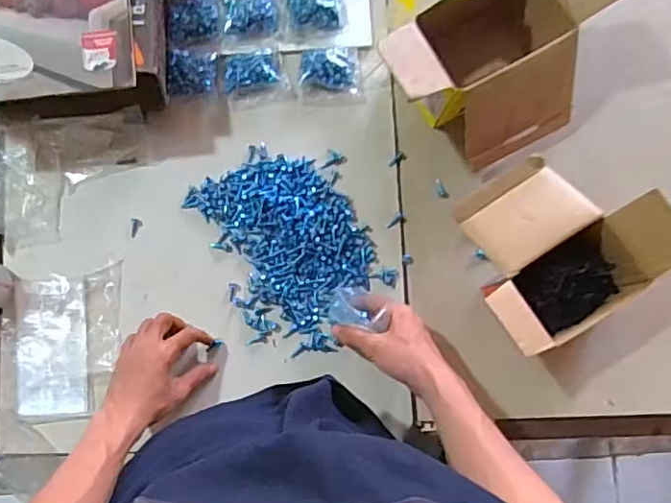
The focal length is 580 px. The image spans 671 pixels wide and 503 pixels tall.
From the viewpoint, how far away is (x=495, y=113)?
0.678m

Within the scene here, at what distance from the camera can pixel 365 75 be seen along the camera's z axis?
733 millimetres

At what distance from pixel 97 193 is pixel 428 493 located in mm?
518

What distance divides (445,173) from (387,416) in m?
0.293

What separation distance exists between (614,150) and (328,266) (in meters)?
0.373

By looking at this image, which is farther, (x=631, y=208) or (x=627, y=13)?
(x=627, y=13)

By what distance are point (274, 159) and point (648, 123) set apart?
44.5cm

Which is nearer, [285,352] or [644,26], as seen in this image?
[285,352]

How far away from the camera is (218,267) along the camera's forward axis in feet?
2.192

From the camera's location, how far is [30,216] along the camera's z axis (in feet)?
2.088

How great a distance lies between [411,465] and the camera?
339 mm

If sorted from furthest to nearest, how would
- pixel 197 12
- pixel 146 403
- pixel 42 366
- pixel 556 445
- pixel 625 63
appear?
pixel 556 445 > pixel 625 63 > pixel 197 12 > pixel 42 366 > pixel 146 403

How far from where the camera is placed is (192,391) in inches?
23.98

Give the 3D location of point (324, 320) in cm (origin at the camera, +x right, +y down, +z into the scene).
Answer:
(-1.7, 7.9, 66.7)

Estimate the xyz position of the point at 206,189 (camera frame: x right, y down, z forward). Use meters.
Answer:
(-0.155, -0.073, 0.676)

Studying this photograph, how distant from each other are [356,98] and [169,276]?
0.312 m

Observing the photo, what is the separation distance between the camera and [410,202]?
715 millimetres

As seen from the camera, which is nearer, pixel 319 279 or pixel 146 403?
pixel 146 403

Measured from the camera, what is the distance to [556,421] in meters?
0.695

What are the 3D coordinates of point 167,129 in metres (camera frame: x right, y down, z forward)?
(-0.205, -0.147, 0.685)

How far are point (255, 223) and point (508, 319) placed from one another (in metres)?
0.287

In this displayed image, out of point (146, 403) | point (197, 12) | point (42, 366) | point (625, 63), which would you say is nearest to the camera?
point (146, 403)

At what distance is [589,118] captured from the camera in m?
0.778
